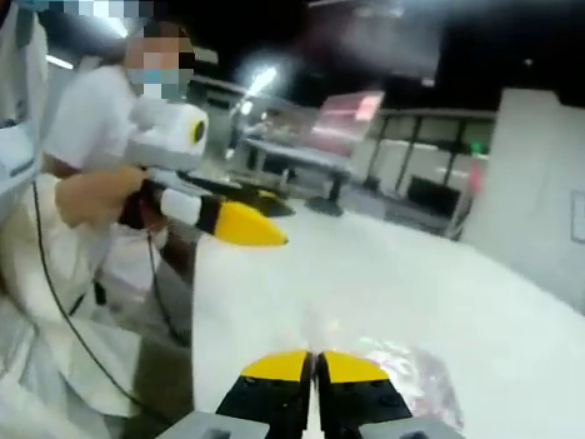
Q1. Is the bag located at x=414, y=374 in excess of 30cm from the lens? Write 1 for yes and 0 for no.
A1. 0

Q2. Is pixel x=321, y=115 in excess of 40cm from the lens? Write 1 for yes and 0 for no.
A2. 1

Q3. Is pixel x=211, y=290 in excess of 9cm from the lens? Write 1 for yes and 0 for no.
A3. 1

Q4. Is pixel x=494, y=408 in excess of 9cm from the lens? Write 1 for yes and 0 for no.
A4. 1

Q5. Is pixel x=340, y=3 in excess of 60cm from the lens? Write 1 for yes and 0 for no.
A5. 1

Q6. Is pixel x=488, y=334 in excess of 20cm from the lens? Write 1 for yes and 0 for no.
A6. 1

